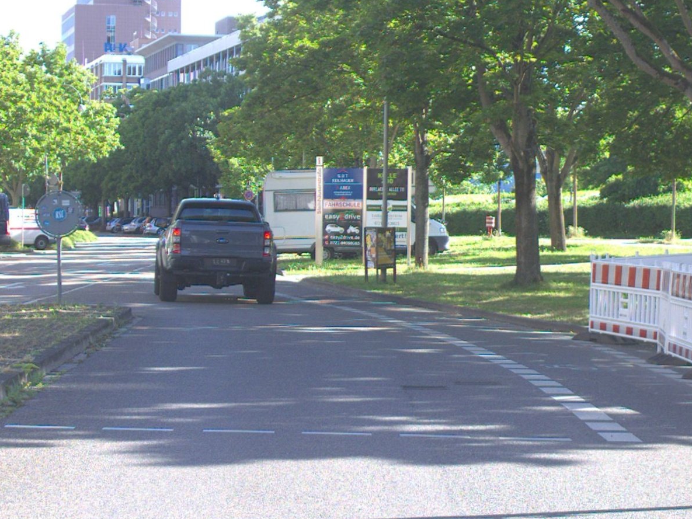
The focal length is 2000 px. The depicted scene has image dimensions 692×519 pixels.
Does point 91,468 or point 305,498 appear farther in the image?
point 91,468

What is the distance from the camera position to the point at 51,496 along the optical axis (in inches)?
413

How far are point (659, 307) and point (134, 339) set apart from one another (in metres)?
7.53

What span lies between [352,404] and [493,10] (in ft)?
83.5

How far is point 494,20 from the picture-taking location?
36070mm

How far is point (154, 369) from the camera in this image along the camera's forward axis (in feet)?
62.1

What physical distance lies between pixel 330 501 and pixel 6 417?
14.6 feet

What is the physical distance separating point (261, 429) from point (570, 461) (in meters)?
2.31

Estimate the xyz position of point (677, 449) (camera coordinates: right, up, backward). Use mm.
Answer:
(2217, -1262, -13375)

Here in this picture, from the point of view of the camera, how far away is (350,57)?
1914 inches

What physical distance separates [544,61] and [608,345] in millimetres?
16653

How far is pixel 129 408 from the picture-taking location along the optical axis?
15.3 m

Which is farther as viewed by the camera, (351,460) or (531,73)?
(531,73)

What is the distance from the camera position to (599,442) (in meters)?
13.7

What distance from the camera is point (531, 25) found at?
114 ft

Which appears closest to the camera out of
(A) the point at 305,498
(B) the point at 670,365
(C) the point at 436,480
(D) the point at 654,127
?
(A) the point at 305,498

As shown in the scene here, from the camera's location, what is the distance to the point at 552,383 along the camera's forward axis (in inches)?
721

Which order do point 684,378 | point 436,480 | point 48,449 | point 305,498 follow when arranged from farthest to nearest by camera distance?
point 684,378
point 48,449
point 436,480
point 305,498

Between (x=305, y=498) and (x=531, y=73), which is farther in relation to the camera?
(x=531, y=73)

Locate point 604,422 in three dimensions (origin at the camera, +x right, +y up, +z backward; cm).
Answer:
(193, -121, -1494)

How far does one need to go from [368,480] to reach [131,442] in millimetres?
2177

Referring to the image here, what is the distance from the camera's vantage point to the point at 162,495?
428 inches

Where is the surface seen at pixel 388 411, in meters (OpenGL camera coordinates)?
(0.32, -1.17, -15.43)
